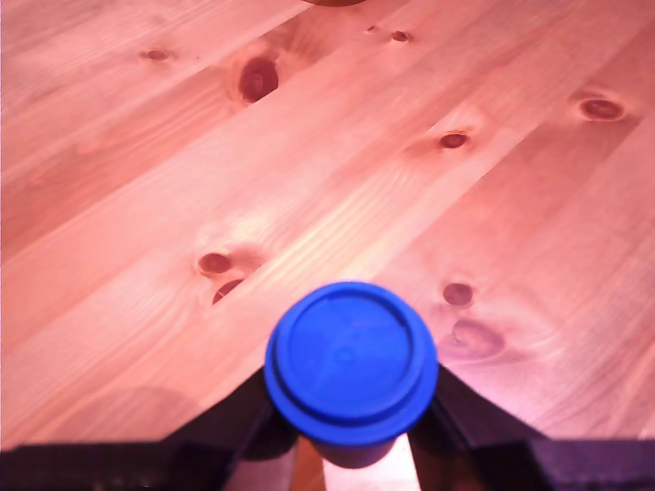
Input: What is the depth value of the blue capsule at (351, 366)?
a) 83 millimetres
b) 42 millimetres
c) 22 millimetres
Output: a) 83 millimetres
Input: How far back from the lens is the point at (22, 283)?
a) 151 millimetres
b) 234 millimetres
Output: b) 234 millimetres
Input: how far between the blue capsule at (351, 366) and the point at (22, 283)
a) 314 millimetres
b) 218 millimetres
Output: b) 218 millimetres
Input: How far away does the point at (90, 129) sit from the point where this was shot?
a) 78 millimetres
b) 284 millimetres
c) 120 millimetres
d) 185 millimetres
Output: b) 284 millimetres
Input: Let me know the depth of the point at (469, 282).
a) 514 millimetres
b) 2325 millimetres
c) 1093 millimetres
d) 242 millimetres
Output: d) 242 millimetres
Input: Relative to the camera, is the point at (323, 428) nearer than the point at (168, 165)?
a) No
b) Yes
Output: b) Yes
